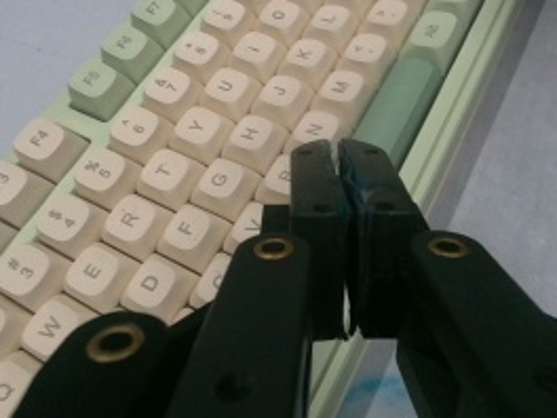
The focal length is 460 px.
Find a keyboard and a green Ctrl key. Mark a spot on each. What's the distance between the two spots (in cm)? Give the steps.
Keyboard: at (277, 51), depth ≈ 16.7 cm
Green Ctrl key: at (100, 87), depth ≈ 16.2 cm
Offset in the image plane ≈ 6.5 cm
Depth offset = 16.7 − 16.2 = 0.5 cm
Distance = √(offset in the image plane² + depth offset²) = √(6.5² + 0.5²) = 6.5 cm
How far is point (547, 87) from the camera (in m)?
0.176
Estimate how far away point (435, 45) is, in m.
0.157
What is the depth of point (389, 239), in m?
0.083
